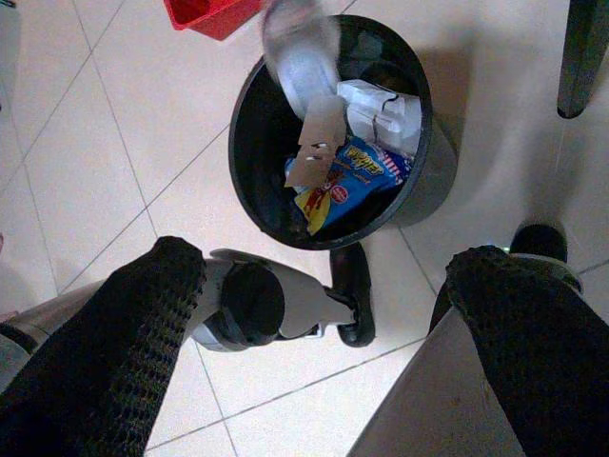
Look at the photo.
Q: What is the distance between the camera and the rubbish bin at (328, 143), in millimeters? No need to be exact.
A: 503 mm
Q: Measured from the camera, is the spot at (245, 397) farther than the spot at (418, 288)? (Y/N)
A: Y
Q: Camera-wise, the spot at (582, 337) or the spot at (315, 287), which is closer?
A: The spot at (582, 337)
Q: How far back from the lens is the spot at (573, 262), in millimeters? No need to be exact.
A: 506 mm
Q: Check: the spot at (104, 419) nearer than 130 mm to camera? (Y/N)
A: Y
Q: What is the distance between the camera and the spot at (488, 153), in millimeters? No need to be exact.
A: 550 mm
Q: If I drew a straight line from the spot at (573, 262) to the rubbish bin at (328, 143), how long would it be, in millimeters? No need to be exact.
A: 359 mm
